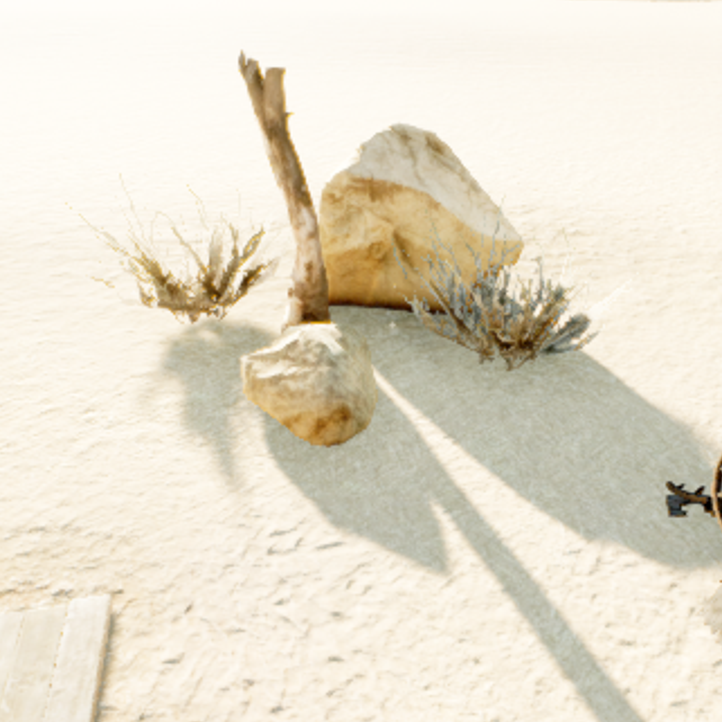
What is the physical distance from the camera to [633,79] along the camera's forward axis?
22.5 meters

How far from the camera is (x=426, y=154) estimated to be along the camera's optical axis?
7496 millimetres

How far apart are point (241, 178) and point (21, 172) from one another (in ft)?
12.2

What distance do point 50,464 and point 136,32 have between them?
32.7 meters

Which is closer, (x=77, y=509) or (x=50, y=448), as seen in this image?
(x=77, y=509)

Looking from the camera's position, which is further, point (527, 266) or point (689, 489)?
point (527, 266)

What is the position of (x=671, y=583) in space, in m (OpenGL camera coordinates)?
(1.90, -1.36, -4.09)

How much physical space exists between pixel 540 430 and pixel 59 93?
60.8 ft

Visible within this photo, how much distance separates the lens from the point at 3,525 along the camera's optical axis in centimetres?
486

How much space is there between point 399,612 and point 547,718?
3.41ft

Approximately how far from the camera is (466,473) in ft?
17.0

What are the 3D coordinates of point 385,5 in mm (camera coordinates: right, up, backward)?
(1890, 21976, -50460)

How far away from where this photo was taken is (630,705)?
11.0 ft

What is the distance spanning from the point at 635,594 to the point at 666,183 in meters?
9.90

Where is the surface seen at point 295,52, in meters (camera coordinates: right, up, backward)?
(-2.14, 10.56, -28.05)

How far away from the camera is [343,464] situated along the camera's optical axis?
535cm

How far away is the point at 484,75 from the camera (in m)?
23.2

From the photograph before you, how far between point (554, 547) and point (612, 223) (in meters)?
7.09

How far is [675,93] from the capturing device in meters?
20.3

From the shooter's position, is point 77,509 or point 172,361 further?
point 172,361

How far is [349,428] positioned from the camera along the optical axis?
17.8 ft

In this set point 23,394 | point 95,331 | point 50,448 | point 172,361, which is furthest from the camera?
point 95,331

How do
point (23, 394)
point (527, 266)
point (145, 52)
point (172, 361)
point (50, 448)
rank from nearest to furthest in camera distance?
point (50, 448) → point (23, 394) → point (172, 361) → point (527, 266) → point (145, 52)
